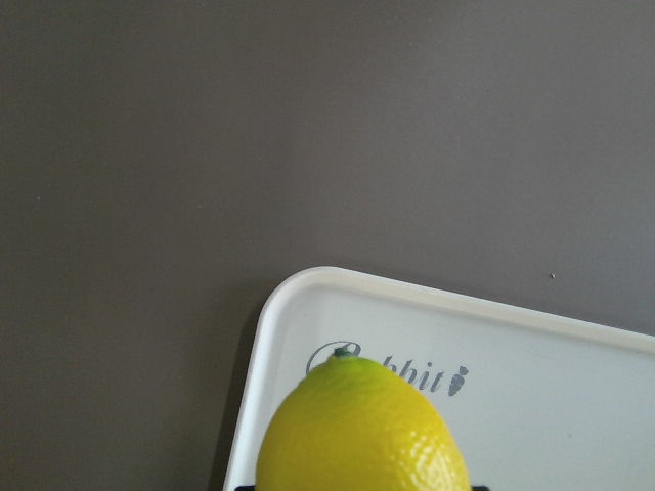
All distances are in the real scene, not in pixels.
How far is the spot at x=488, y=54 to the spot at x=337, y=382? Answer in a sentence. Answer: The vector from the spot at x=488, y=54 to the spot at x=337, y=382 has a length of 0.244 metres.
How much distance separates the camera from the spot at x=74, y=47? Answer in a sentence. Answer: The range from the camera to the spot at x=74, y=47 is 0.244 metres.
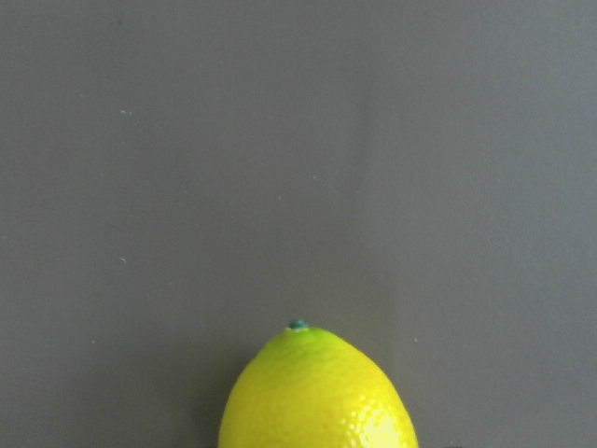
How far is the spot at x=72, y=161 to the spot at x=483, y=26? Answer in a sentence. Answer: The vector from the spot at x=72, y=161 to the spot at x=483, y=26 has a length of 0.174 metres.
How much distance separates the camera from the spot at x=121, y=161? Answer in a sentence. Answer: The range from the camera to the spot at x=121, y=161 is 0.173 metres.
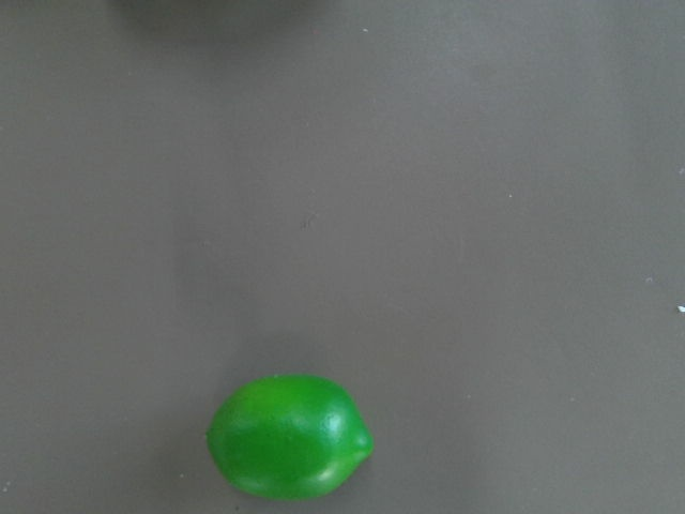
How far is the spot at x=635, y=419 to the spot at x=118, y=391? Answer in a sentence. Answer: The vector from the spot at x=635, y=419 to the spot at x=118, y=391 has a length of 0.256 metres.
How much distance separates the camera from the spot at x=118, y=391? Answer in a sentence. Answer: The range from the camera to the spot at x=118, y=391 is 0.261 metres.
